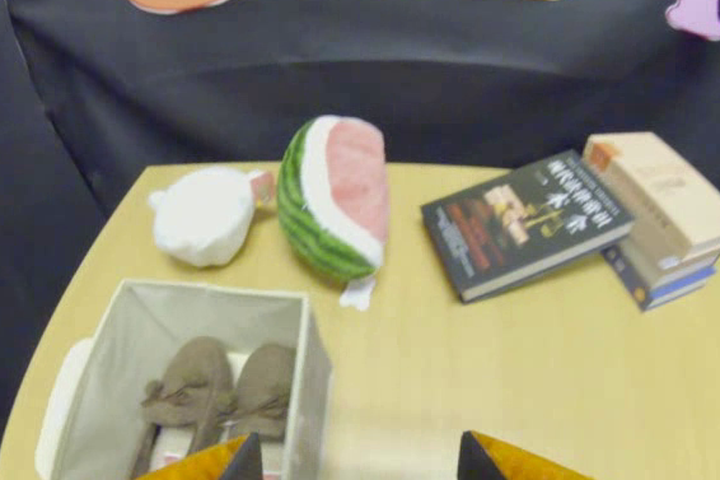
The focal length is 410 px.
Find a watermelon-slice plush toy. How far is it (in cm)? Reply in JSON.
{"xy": [335, 168], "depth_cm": 50.6}
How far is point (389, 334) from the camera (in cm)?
48.8
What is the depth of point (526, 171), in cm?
56.2
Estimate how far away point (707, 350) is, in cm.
43.6
